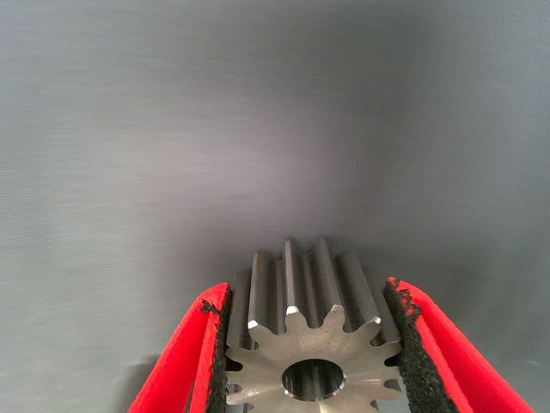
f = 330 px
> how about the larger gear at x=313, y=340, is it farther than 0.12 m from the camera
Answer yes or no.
No
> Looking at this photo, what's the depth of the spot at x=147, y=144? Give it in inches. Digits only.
3.3
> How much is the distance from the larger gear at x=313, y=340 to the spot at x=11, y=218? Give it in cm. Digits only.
8.5
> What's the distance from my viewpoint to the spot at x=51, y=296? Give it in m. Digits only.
0.099
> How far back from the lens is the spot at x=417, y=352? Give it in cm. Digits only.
7.2
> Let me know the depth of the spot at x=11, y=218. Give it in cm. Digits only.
8.8
